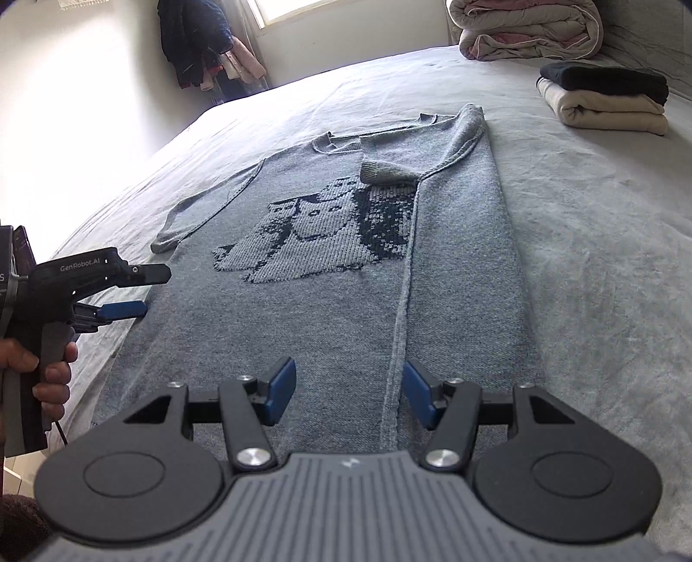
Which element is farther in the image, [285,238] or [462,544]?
[285,238]

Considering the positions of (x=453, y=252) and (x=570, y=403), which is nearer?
(x=570, y=403)

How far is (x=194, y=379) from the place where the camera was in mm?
212

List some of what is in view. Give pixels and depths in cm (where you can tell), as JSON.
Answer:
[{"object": "pale wall", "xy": [87, 108]}, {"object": "grey knit sweater", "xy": [328, 311], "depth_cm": 22.0}, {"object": "bed", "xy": [606, 225], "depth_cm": 19.2}, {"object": "window", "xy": [299, 8]}, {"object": "short sleeve", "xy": [389, 166], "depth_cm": 31.0}]

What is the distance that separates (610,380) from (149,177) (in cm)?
118.7

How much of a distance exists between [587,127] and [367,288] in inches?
15.11

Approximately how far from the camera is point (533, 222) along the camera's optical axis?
0.218 metres

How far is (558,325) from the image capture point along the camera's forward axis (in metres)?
0.158

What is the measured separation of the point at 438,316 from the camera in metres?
0.185

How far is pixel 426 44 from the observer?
1788 mm

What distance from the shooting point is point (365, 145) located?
1.275 ft

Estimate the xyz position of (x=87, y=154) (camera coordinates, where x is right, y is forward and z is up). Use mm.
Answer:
(-1584, 1332, 802)

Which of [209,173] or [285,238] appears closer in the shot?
[285,238]

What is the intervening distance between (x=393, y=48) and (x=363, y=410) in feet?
8.257

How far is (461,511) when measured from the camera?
40 millimetres

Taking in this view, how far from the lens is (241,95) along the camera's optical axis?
2226 millimetres

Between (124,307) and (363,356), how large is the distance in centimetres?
25.8

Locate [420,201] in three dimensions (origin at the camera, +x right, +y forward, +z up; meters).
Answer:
(0.061, 0.266, 0.073)
